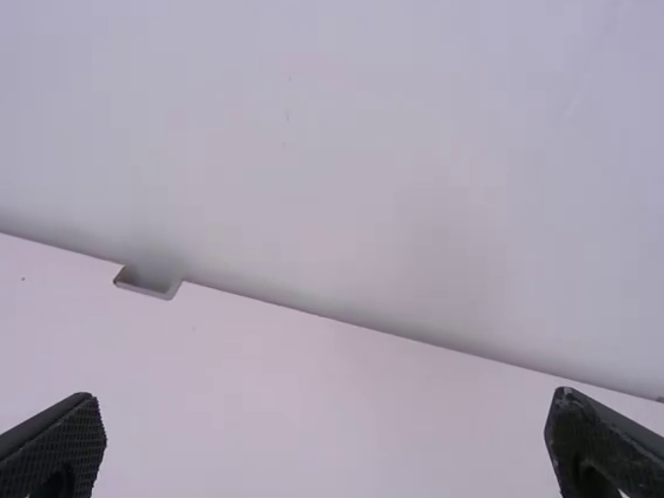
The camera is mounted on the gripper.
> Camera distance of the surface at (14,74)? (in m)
0.397 m.
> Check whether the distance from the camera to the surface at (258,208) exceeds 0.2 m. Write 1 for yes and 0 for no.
1
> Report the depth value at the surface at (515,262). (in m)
0.431 m.
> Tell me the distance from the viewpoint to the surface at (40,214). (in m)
0.495 m.
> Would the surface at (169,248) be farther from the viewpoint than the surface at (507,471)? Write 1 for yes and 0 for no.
1
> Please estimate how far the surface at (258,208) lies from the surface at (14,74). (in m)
0.244 m.
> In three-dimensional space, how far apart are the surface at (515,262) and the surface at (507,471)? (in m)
0.181 m.
